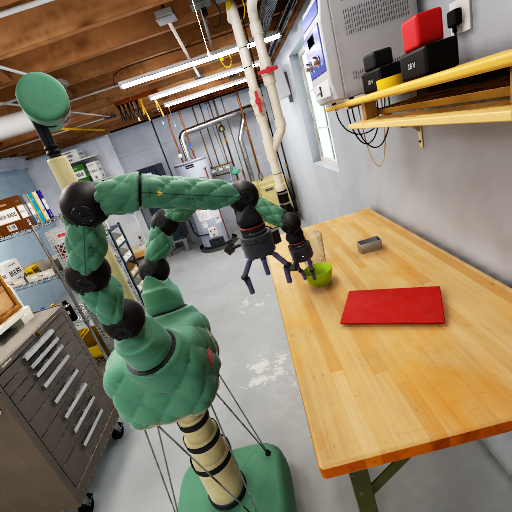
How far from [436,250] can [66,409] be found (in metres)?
1.987

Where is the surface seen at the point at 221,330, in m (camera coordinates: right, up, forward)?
(-0.323, -0.698, 3.079)

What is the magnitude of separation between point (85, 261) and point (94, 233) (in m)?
0.078

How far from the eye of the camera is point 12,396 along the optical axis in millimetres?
1473

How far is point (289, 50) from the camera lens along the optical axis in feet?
9.889

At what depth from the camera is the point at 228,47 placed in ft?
8.436

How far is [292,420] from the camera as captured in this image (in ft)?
6.346

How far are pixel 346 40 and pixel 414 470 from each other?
178.2 centimetres

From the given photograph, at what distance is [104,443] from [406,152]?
90.31 inches

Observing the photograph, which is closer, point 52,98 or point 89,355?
point 52,98

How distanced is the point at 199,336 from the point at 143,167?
521.7cm

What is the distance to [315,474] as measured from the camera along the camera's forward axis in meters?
1.609

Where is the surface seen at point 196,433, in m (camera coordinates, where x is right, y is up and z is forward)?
(-0.228, -0.680, 1.258)

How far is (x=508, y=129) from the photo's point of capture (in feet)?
2.802

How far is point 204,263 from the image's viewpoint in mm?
4965

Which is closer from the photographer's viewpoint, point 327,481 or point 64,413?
point 327,481

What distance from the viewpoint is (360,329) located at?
1.030m

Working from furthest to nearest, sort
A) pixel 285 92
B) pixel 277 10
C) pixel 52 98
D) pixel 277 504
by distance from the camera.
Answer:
pixel 285 92 > pixel 277 10 > pixel 277 504 > pixel 52 98

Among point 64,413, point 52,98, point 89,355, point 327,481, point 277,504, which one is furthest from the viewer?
point 89,355

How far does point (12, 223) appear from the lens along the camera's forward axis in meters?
2.568

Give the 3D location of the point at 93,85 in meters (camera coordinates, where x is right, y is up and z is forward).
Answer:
(-1.387, 1.455, 2.804)

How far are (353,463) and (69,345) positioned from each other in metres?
1.814

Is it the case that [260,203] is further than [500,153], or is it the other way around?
[260,203]
